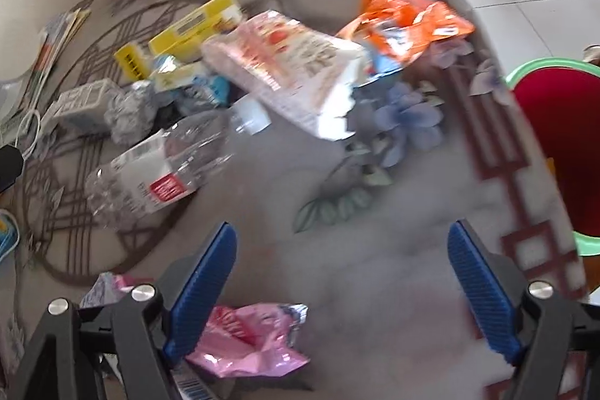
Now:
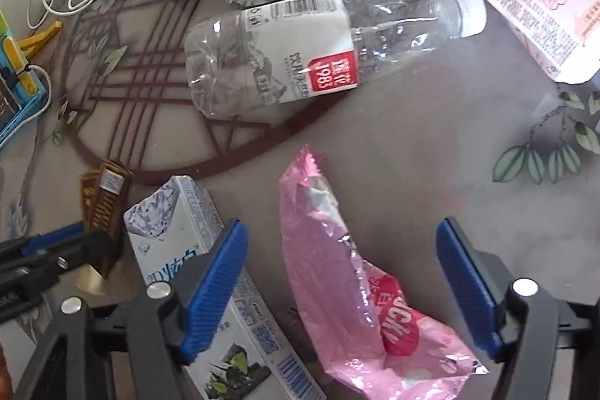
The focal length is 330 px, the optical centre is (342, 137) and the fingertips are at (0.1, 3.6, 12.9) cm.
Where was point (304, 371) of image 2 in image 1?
[205, 389]
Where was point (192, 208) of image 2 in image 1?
[114, 290]
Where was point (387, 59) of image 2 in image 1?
[203, 168]
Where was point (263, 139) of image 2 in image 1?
[153, 237]
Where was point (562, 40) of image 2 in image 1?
[307, 115]
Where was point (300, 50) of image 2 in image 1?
[143, 180]
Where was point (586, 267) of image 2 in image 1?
[394, 279]
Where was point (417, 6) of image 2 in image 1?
[211, 126]
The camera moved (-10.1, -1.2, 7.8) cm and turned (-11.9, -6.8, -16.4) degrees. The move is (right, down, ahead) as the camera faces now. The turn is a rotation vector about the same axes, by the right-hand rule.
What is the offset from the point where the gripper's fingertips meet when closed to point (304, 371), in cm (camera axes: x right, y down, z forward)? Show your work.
Match in image 1: (205, 389)
Lens distortion: too large to triangulate
Depth ~ 14.4 cm
Right of the camera ~ -2.1 cm
Down from the camera ~ 12.6 cm
Offset = (right, down, depth) - fingertips = (-2.1, 12.6, 14.4) - (0.1, 3.6, 12.9) = (-2.2, 9.0, 1.5) cm
Between the fingers? no
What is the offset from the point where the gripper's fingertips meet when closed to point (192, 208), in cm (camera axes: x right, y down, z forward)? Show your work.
Match in image 1: (114, 290)
Lens distortion: too large to triangulate
Depth ~ 16.0 cm
Right of the camera ~ -8.0 cm
Down from the camera ~ 3.8 cm
Offset = (right, down, depth) - fingertips = (-8.0, 3.8, 16.0) - (0.1, 3.6, 12.9) = (-8.1, 0.2, 3.1) cm
Between the fingers? no
